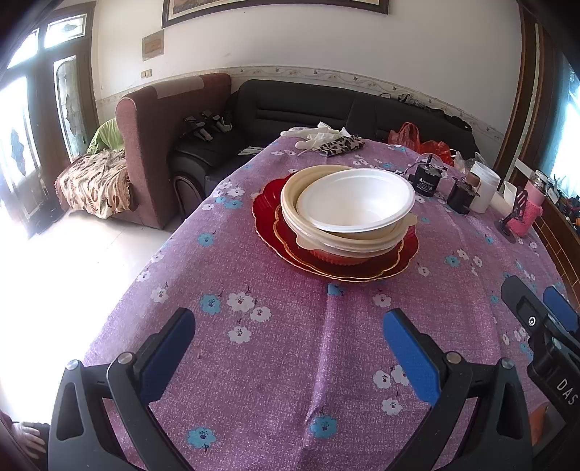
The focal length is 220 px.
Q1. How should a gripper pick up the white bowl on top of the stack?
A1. Grip it gently by the rim and lift it slowly so the bowls beneath it don't shift.

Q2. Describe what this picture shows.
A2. A stack of bowls and red plates sits on a purple flowered tablecloth in a room with a dark sofa, with black gripper fingers reaching in from the edges.

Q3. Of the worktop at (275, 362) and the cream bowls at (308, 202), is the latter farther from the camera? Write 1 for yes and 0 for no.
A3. 1

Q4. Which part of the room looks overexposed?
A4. The floor and doorway on the left

